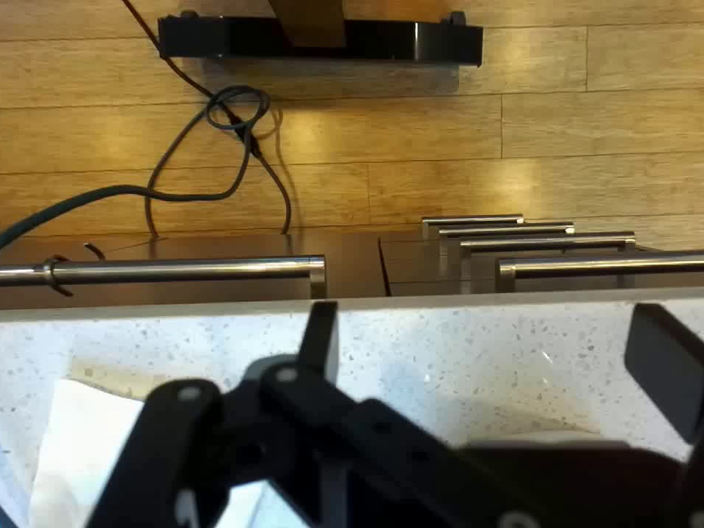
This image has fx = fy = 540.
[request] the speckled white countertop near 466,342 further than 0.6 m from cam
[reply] no
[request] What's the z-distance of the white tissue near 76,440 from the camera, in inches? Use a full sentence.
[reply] The distance from the camera to the white tissue near 76,440 is 11.7 in.
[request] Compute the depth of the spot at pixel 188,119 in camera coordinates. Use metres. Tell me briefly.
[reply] The depth of the spot at pixel 188,119 is 1.160 m.
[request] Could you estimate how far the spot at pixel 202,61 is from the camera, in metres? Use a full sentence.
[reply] Seen from the camera, the spot at pixel 202,61 lies at a depth of 1.146 m.
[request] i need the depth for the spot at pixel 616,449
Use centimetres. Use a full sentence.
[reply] From the viewpoint of this photo, the spot at pixel 616,449 is 9.5 cm away.
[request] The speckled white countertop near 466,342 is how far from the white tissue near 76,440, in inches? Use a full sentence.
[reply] The speckled white countertop near 466,342 lies at a distance from the white tissue near 76,440 of about 8.5 in.
